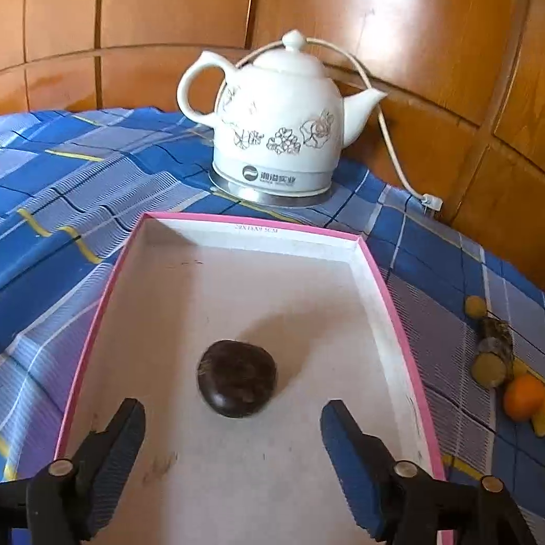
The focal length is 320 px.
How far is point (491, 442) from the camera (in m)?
0.173
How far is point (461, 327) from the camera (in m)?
0.246
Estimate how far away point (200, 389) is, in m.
0.160
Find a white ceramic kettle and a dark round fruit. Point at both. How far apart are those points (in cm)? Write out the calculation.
White ceramic kettle: pixel (282, 122), depth ≈ 26.7 cm
Dark round fruit: pixel (235, 372), depth ≈ 16.1 cm
Difference in the image plane ≈ 22.2 cm
Depth difference = 26.7 - 16.1 = 10.6 cm
Total distance = sqrt(difference in the image plane^2 + depth difference^2) = sqrt(22.2^2 + 10.6^2) = 24.6 cm
